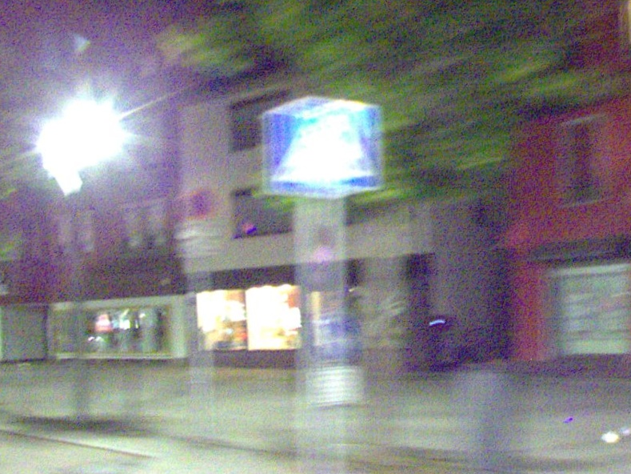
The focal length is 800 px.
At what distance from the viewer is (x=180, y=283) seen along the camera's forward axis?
2683 cm

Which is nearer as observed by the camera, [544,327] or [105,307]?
[544,327]

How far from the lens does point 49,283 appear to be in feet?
108

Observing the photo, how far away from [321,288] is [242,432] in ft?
42.3

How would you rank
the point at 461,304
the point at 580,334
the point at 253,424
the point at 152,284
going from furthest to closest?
the point at 152,284, the point at 461,304, the point at 580,334, the point at 253,424

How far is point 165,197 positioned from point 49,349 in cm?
873

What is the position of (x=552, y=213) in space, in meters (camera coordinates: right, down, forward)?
(5.64, -0.56, 18.62)

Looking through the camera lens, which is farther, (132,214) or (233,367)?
(132,214)

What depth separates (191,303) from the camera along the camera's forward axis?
27.5 meters

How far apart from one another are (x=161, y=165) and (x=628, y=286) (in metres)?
17.1

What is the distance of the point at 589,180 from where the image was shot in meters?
21.8

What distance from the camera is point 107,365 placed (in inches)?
1195

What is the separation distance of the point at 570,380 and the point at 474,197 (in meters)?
9.91

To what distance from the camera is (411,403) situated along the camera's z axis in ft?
48.8

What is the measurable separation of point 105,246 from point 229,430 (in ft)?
65.8

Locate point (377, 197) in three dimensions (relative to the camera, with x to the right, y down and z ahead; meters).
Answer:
(0.69, -0.42, 8.86)

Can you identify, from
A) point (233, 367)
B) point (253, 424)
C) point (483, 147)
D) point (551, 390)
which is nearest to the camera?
point (483, 147)

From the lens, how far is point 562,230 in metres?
18.3

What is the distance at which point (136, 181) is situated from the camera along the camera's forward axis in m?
29.6

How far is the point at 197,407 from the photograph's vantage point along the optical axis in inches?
608

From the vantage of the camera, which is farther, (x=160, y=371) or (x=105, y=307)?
(x=105, y=307)

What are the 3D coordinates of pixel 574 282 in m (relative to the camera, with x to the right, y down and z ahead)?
(6.26, 1.04, 18.74)

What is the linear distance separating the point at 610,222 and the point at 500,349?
793 cm
